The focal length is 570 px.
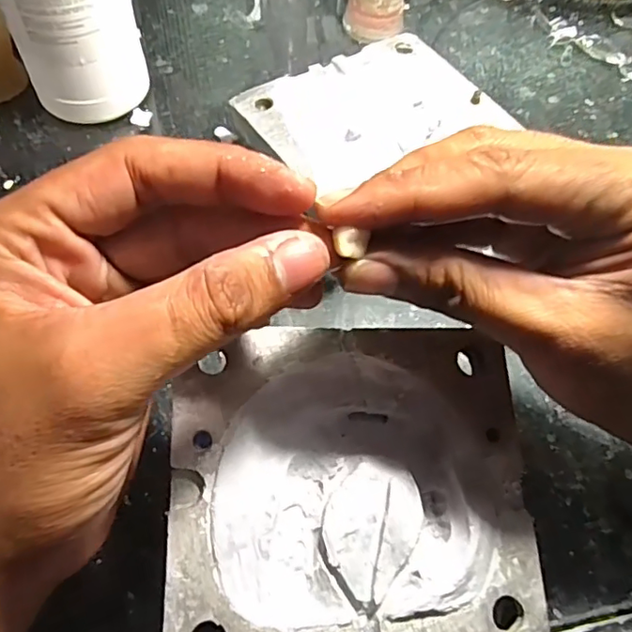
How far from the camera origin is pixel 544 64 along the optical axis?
1.324 ft

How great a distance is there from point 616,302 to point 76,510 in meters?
0.15

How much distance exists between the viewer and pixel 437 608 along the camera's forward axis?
0.19m

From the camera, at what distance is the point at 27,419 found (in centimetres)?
12.2

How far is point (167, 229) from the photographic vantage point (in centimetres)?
16.3

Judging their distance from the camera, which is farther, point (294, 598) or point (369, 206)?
point (294, 598)

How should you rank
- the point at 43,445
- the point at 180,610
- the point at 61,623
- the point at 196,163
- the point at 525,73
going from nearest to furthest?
1. the point at 43,445
2. the point at 196,163
3. the point at 180,610
4. the point at 61,623
5. the point at 525,73

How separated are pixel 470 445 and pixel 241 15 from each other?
35.8 cm

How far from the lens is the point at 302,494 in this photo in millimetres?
194

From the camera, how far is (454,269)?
15.5 centimetres

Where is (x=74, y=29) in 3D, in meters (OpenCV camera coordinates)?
(-0.126, -0.150, 0.292)

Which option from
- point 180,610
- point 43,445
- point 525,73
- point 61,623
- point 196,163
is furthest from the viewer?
point 525,73

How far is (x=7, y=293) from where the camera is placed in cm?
13.6

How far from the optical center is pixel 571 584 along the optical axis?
229 millimetres

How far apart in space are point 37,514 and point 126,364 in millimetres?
39

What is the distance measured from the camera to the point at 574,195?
145mm

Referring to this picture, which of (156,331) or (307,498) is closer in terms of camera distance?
(156,331)

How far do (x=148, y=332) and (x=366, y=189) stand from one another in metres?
0.07

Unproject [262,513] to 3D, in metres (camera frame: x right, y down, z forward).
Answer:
(-0.017, 0.063, 0.184)

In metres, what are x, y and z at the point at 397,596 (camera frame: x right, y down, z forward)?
(0.026, 0.090, 0.185)

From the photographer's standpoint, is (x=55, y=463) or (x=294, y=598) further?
(x=294, y=598)

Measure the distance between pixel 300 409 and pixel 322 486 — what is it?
2.7cm

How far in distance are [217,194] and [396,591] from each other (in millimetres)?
136
